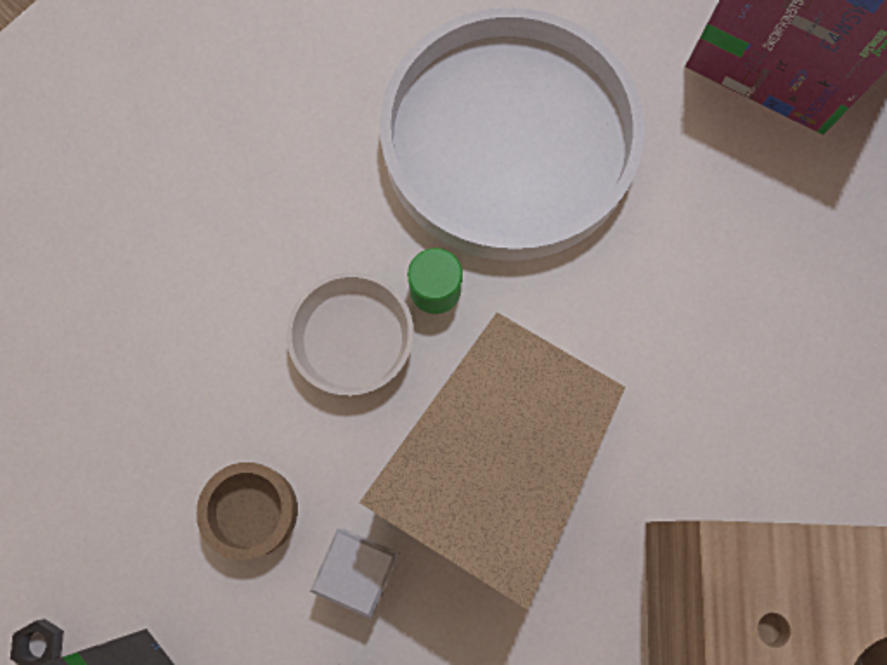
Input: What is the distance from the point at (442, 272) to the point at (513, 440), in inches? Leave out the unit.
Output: 3.0
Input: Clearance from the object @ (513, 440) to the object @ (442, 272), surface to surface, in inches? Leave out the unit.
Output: 0.7
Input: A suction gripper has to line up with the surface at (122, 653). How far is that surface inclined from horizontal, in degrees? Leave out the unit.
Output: 90
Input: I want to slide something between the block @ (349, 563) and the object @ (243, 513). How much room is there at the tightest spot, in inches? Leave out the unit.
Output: 0.7
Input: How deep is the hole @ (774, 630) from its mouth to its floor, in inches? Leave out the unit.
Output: 0.3
